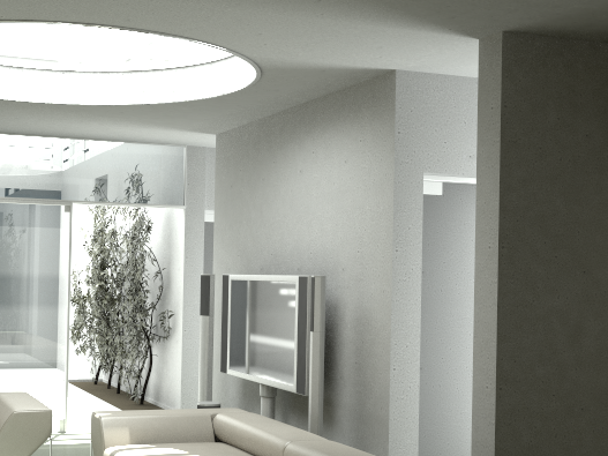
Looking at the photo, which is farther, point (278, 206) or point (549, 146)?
point (278, 206)

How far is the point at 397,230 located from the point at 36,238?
4.20m

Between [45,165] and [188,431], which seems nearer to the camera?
[188,431]

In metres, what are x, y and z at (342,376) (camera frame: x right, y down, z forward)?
(0.24, 0.96, 6.63)

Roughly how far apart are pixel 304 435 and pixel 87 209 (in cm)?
865

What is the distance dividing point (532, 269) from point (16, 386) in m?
5.40

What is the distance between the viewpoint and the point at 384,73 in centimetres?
628

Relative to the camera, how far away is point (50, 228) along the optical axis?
361 inches

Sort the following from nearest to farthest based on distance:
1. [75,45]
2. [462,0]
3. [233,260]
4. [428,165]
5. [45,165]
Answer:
1. [462,0]
2. [428,165]
3. [75,45]
4. [233,260]
5. [45,165]

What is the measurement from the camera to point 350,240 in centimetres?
661

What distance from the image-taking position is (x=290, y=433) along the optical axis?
569 centimetres

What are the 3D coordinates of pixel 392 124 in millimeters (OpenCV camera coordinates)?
(522, -615, 6174)

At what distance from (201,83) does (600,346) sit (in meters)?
3.27

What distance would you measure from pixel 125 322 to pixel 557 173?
583 centimetres

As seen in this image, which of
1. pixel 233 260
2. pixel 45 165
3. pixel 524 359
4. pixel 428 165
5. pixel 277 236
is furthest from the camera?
pixel 45 165

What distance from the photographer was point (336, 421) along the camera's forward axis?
6.68 meters

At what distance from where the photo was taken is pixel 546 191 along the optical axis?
530 centimetres

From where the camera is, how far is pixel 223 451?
591cm

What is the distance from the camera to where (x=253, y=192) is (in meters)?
8.16

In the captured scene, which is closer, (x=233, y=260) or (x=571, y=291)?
(x=571, y=291)

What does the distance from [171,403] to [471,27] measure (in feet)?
19.3

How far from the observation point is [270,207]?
7.83 meters

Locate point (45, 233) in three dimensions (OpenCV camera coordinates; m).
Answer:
(-2.34, 0.05, 9.13)
